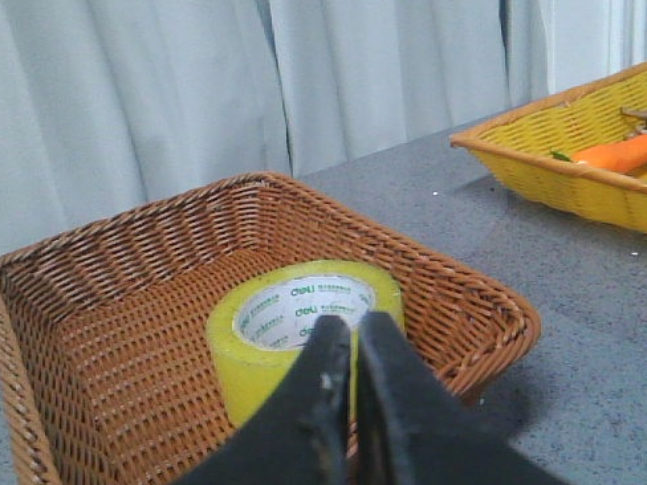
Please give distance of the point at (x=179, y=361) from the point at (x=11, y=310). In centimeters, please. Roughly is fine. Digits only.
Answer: 11
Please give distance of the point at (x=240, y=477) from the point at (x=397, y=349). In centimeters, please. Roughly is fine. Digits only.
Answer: 4
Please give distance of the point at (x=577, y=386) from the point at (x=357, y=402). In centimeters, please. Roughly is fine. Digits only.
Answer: 31
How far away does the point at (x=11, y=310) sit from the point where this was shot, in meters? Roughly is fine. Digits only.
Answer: 0.44
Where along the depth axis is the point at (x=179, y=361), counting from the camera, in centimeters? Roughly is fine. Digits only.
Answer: 43
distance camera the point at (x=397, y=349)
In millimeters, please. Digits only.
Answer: 95
